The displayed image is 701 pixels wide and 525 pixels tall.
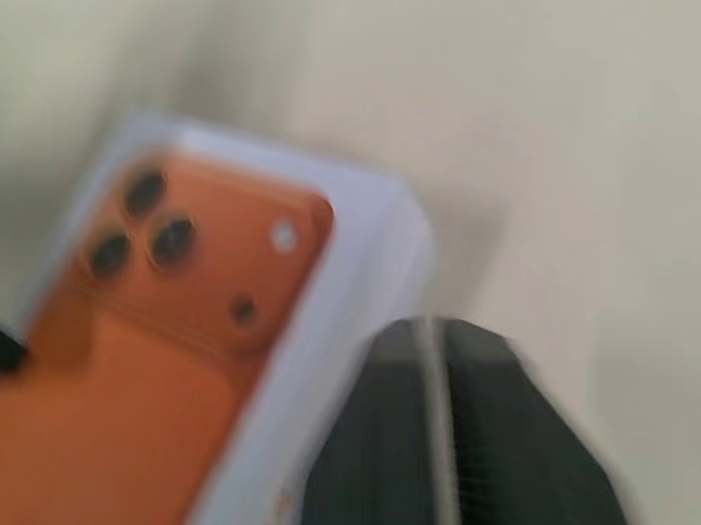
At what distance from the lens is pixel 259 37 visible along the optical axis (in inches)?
8.81

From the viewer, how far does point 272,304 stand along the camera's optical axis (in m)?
0.137

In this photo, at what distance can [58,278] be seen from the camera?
0.157 meters

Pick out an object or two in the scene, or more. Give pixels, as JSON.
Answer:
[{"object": "lid", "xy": [301, 430]}]

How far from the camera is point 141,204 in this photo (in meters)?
0.160

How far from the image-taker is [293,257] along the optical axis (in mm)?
141

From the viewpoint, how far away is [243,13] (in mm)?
229

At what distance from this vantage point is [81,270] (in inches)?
6.17

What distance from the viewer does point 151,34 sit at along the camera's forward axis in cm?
23.3

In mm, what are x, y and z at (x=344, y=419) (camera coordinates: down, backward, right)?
(17, -70, -1)

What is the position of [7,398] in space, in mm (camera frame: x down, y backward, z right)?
(32, -149, -80)
